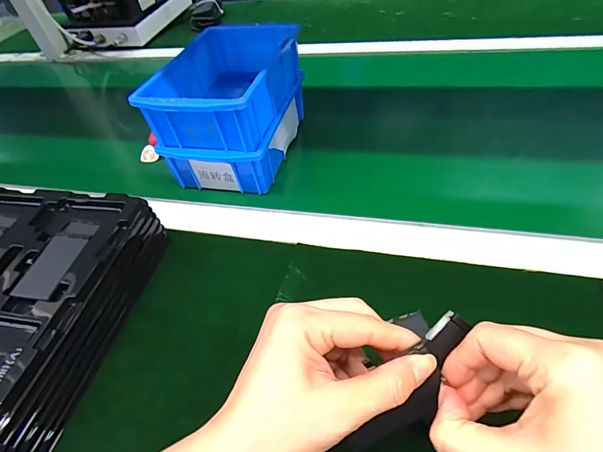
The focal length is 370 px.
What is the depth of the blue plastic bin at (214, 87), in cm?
45.8
